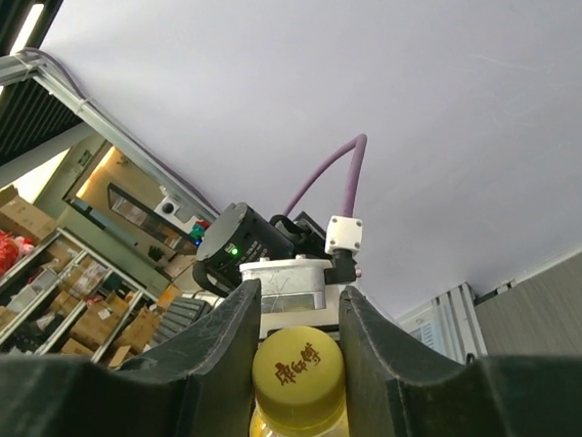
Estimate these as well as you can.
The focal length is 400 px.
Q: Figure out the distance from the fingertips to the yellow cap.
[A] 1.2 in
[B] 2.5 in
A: [A]
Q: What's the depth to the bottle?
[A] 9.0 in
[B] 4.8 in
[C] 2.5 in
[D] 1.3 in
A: [B]
